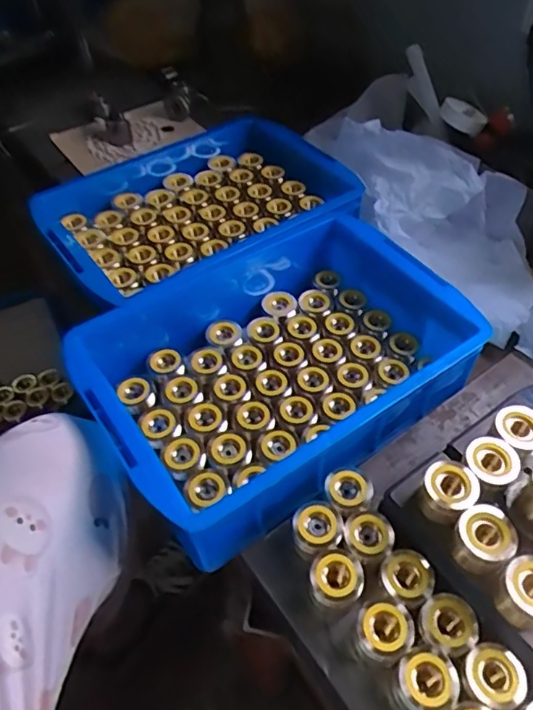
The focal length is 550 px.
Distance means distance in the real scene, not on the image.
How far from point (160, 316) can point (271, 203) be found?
0.225m

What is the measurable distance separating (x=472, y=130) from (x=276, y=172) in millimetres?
269

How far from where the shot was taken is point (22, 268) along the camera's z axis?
103.5 cm

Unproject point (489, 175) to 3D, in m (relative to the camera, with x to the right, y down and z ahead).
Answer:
(0.281, -0.225, 0.678)

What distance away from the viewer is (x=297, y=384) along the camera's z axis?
563mm

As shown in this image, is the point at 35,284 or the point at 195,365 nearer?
the point at 195,365

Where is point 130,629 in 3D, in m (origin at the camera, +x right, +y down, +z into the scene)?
(-0.186, 0.377, 0.771)

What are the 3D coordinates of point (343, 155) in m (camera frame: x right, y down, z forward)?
(0.100, -0.257, 0.702)

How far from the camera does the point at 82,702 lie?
72.8 centimetres

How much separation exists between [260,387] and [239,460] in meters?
0.085

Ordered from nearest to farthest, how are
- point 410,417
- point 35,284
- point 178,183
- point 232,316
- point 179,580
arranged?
point 410,417, point 232,316, point 178,183, point 179,580, point 35,284

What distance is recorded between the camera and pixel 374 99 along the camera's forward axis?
0.816 meters

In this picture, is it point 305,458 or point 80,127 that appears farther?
point 80,127

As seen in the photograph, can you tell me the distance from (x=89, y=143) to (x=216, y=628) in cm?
70.3

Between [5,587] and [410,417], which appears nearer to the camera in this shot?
[5,587]

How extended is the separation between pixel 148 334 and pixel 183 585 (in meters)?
0.411

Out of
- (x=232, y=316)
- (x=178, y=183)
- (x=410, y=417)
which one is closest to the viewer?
(x=410, y=417)

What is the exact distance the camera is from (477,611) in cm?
40.4

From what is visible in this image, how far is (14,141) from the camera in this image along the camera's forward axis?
825 mm

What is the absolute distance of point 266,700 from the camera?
0.767 m

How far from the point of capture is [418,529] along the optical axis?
0.432m

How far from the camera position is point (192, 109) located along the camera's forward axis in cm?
81.9

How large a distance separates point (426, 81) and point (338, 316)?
363 mm
